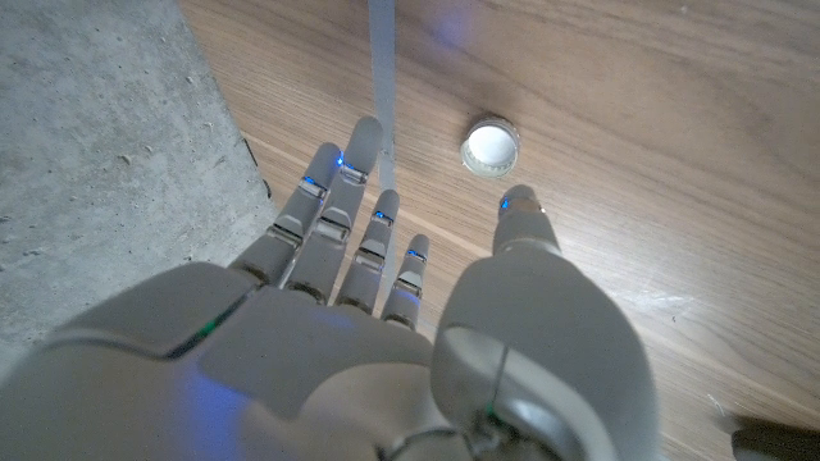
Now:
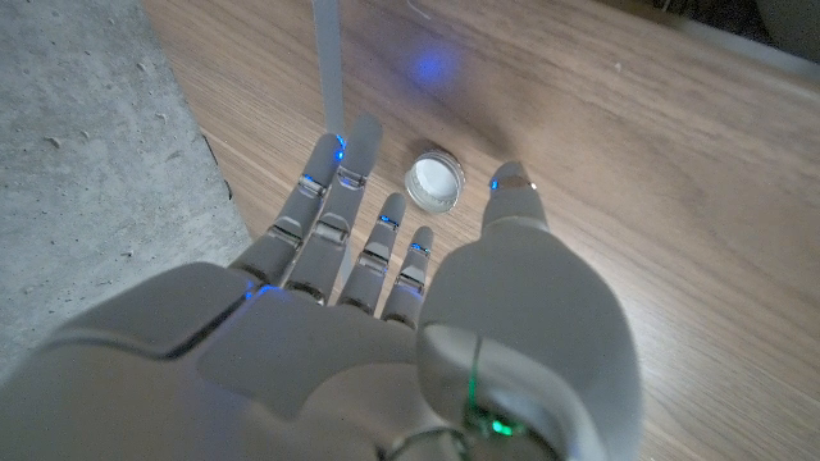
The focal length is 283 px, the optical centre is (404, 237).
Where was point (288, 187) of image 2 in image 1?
hidden
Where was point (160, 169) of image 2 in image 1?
[210, 175]
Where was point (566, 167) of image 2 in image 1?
[627, 115]
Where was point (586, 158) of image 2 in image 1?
[647, 103]
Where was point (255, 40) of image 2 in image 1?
[305, 37]
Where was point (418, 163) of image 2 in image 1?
[472, 133]
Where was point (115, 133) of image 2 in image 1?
[172, 145]
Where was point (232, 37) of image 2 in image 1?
[280, 38]
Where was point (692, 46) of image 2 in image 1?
out of view
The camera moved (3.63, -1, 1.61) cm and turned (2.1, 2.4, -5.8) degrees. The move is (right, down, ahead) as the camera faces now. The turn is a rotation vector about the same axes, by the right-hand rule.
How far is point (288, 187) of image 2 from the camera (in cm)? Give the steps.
In image 1: hidden, so can't triangulate
Depth ≈ 31.7 cm
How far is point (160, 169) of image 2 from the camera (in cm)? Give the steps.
In image 1: (210, 175)
Lens distortion: small
Without the rotation = (210, 175) rotated by (-2.1, -2.4, 5.8) degrees = (201, 164)
Parallax in x = 201 - 160 = 41 px
Pixels from centre = 201 - 404 = -203 px
Depth = (focal length × move right - pixels from centre × move ahead) / parallax = (283 × 3.63 - (-203) × 1.61) / 41 = (1027.29 - (-326.83)) / 41 = 1354.12 / 41 = 33.0 cm
